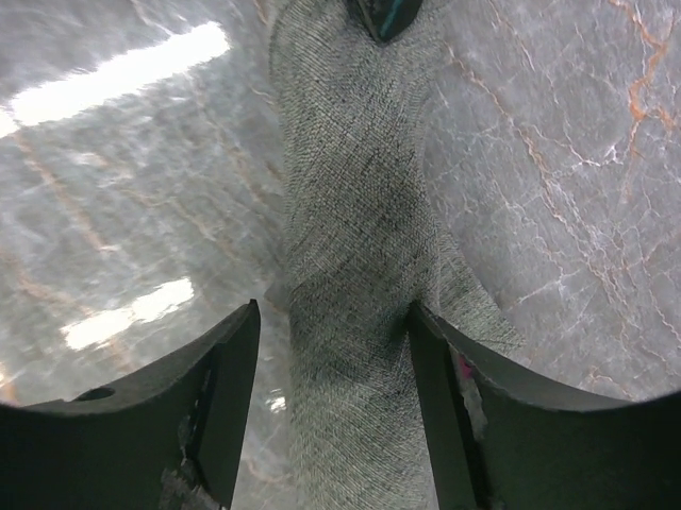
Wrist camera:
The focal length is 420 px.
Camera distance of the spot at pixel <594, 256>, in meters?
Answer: Somewhere near 0.192 m.
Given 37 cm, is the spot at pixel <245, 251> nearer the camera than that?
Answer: yes
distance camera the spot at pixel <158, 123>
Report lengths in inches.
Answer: Approximately 5.6 in.
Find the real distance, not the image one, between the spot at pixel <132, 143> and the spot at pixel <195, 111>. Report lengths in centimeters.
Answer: Around 2.4 cm, point to point.
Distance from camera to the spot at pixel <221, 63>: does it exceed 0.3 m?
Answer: no
